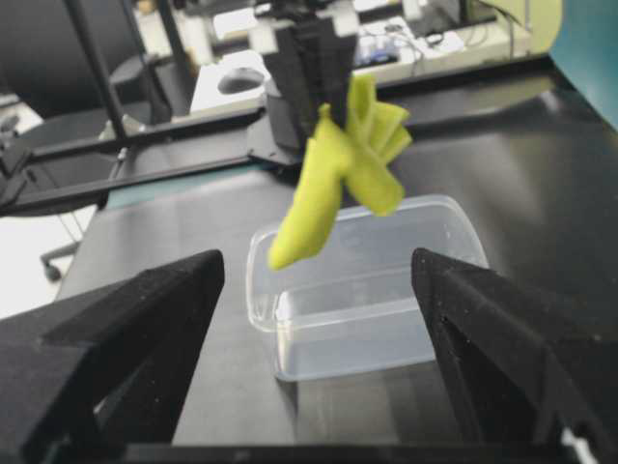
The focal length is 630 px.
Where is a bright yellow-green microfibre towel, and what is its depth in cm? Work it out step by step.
Position in the image: (351, 157)
Edges: (303, 165), (400, 200)
Span in the image = sqrt((400 - 303)**2 + (200 - 165)**2) = 103 px
Actual span ~ 6.1 cm
Depth = focal length * actual span / span in the image = 630 * 6.1 / 103 = 37.3 cm
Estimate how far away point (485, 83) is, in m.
0.822
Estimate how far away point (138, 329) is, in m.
0.101
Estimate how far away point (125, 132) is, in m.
0.856
